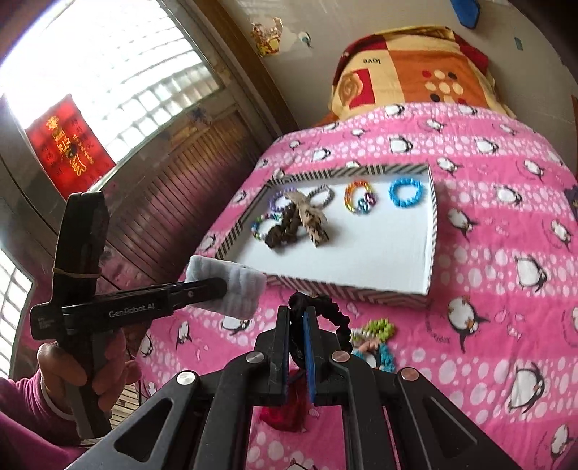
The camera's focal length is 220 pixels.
How much greater is the camera distance to the spot at (432,331) than to the spot at (412,424)?
1) 7 cm
2) 66 cm
3) 31 cm
4) 14 cm
4
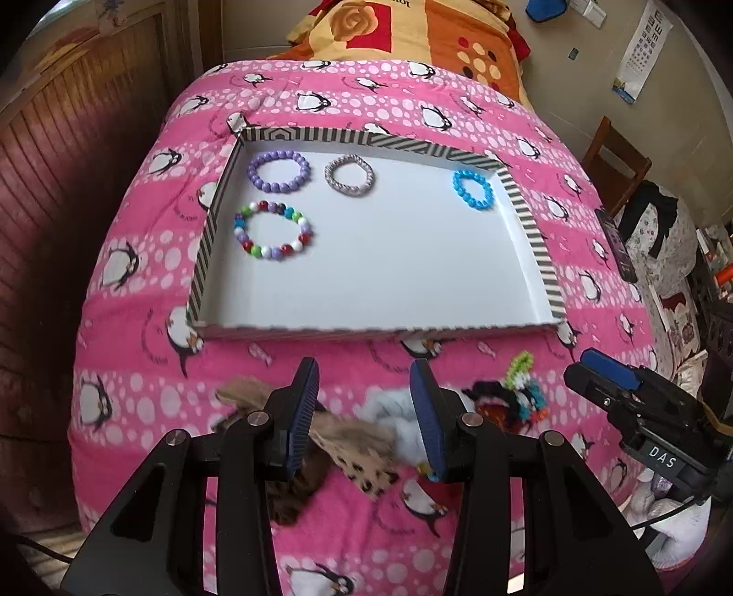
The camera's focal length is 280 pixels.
How much greater is the camera distance to the spot at (229,251) than to the spot at (330,452)?
1) 28 cm
2) 18 cm
3) 7 cm
4) 11 cm
3
